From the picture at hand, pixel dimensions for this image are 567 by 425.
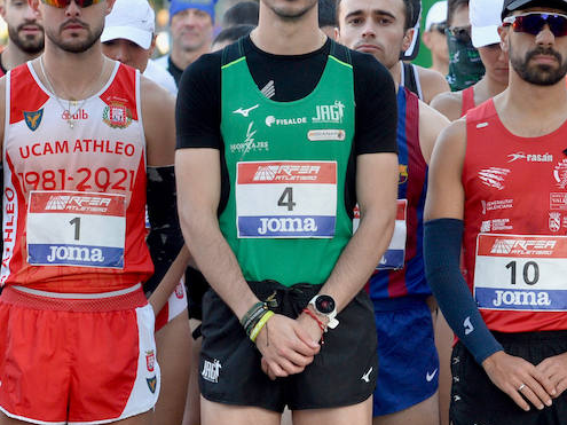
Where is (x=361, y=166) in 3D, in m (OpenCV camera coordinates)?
(0.23, -0.13, 11.17)

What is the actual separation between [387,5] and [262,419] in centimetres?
261

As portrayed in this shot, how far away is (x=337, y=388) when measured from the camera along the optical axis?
11044mm

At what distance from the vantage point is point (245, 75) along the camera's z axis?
11.0 m

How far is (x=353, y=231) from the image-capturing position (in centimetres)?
1139

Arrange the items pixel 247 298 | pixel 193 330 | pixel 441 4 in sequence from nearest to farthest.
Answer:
pixel 247 298, pixel 193 330, pixel 441 4

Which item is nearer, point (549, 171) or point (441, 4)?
point (549, 171)

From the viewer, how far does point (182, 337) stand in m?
12.8

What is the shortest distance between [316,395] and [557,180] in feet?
3.15

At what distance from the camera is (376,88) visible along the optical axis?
11.2m

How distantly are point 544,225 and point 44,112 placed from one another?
151 cm

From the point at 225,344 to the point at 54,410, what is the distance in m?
0.54

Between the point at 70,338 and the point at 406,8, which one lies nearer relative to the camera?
the point at 70,338

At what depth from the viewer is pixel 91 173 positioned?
11342mm

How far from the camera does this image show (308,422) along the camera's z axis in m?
11.1

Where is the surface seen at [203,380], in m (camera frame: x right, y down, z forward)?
(-0.23, 0.49, 11.14)

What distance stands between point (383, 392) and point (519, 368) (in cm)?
112

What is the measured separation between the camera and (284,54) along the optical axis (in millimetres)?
11062

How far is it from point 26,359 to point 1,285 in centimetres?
50

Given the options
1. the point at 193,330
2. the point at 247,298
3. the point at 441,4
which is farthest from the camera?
the point at 441,4

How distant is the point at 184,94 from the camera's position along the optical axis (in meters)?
11.0

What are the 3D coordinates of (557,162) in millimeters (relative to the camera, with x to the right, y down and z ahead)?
(804, -149, 11208)
